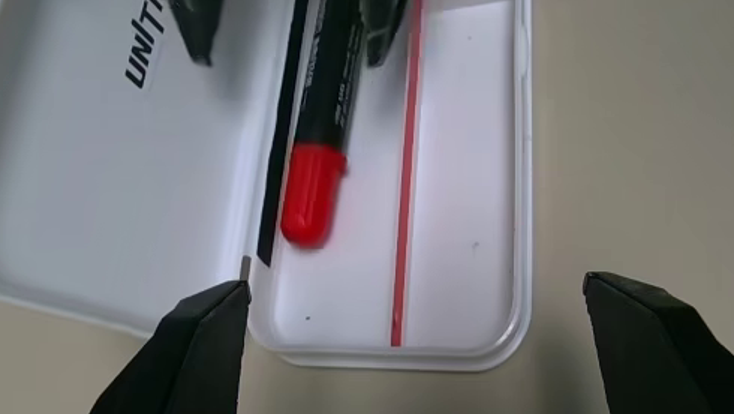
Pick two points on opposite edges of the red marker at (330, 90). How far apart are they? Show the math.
Physical size ≈ 1.7 cm
Opposite edges: (305, 86), (353, 95)
Apparent size = sqrt((353 - 305)^2 + (95 - 86)^2) = 49 px
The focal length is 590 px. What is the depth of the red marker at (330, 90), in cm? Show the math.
Distance from the camera = focal length * physical size / apparent size = 590 * 1.7 / 49 = 20.5 cm
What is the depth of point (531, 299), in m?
0.171
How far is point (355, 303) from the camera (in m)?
0.184
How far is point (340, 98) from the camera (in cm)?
19.9
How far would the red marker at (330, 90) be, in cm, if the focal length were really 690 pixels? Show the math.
Distance from the camera = focal length * physical size / apparent size = 690 * 1.7 / 49 = 23.9 cm
